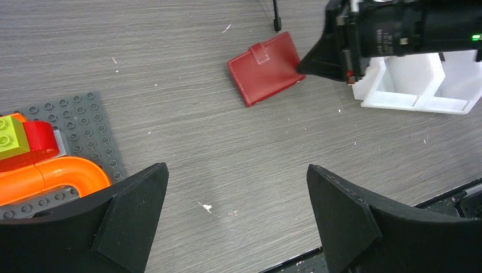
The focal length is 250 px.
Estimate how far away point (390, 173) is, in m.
0.420
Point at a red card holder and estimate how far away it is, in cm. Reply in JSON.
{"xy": [261, 68], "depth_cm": 37.0}
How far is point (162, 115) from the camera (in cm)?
34.5
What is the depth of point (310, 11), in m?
0.478
